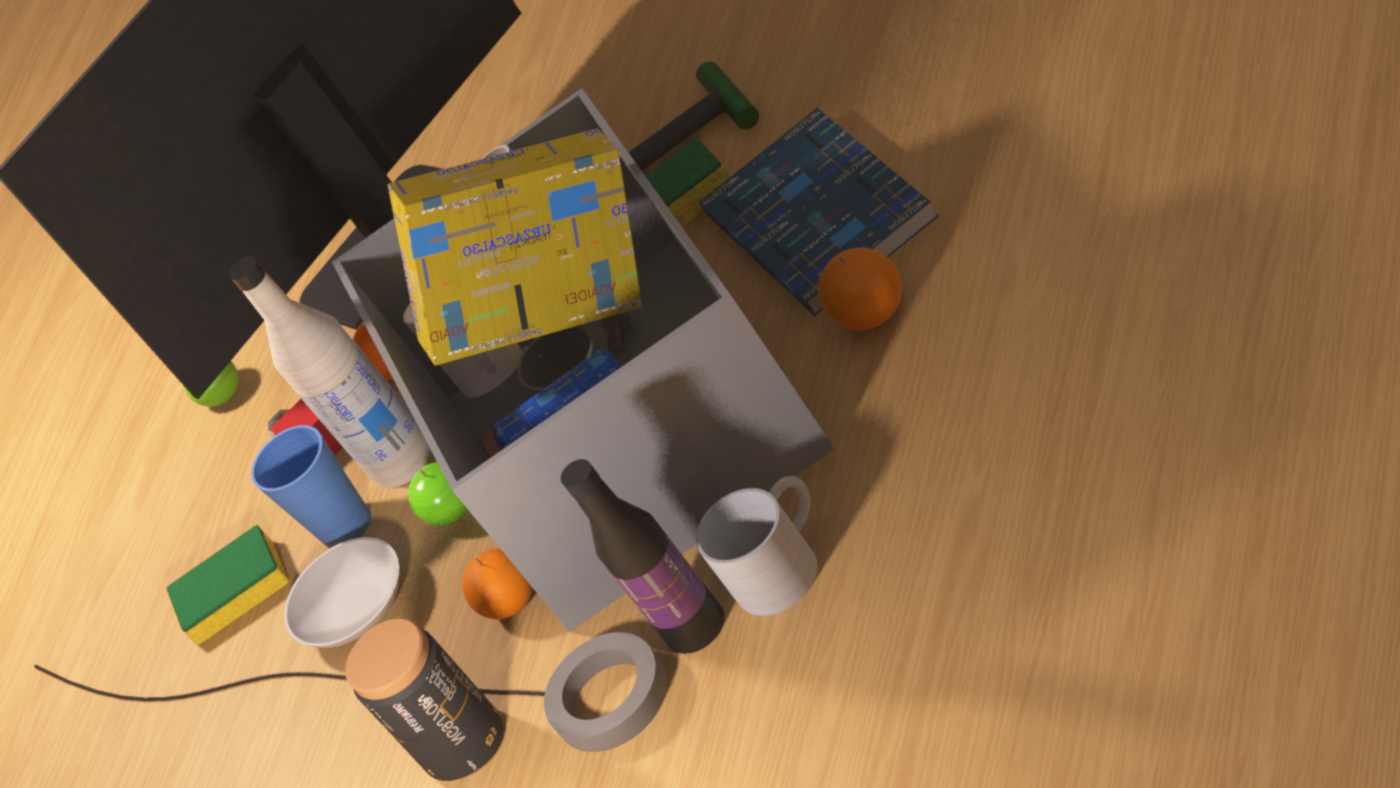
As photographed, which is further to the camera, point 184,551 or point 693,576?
point 184,551

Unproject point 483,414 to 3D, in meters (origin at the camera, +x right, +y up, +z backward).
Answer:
(-0.220, -0.021, -3.008)

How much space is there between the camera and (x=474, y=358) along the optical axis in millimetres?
2859

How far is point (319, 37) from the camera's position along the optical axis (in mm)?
3105

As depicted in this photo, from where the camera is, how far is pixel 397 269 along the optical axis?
293.9cm

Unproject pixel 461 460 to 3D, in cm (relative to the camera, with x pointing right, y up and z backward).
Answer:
(-22.3, -6.2, -276.9)

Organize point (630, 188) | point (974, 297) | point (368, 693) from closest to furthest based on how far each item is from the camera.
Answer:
point (368, 693)
point (974, 297)
point (630, 188)

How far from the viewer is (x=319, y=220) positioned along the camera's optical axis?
316.0 cm

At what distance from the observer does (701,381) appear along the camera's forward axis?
8.681ft

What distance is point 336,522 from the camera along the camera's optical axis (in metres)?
2.948

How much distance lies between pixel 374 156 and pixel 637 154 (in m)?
0.291

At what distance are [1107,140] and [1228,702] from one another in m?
0.693

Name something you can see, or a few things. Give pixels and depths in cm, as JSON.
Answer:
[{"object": "bottle", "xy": [646, 563], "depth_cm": 258.0}]

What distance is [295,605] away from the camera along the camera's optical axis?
2918 mm

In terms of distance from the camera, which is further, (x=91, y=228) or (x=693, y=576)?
(x=91, y=228)

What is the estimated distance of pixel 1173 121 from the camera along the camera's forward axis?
2824 mm

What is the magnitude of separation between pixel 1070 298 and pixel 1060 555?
301 mm

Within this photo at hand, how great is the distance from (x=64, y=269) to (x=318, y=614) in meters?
0.820
